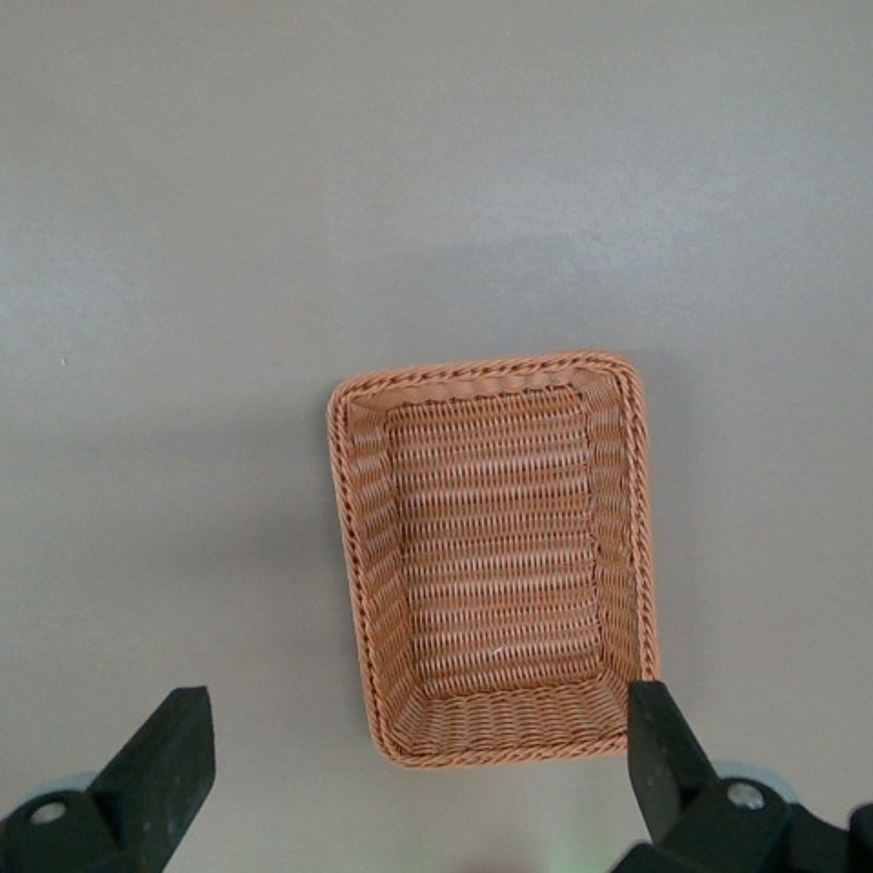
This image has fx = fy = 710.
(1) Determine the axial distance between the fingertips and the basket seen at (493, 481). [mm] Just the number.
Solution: 444
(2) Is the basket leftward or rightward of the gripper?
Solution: right
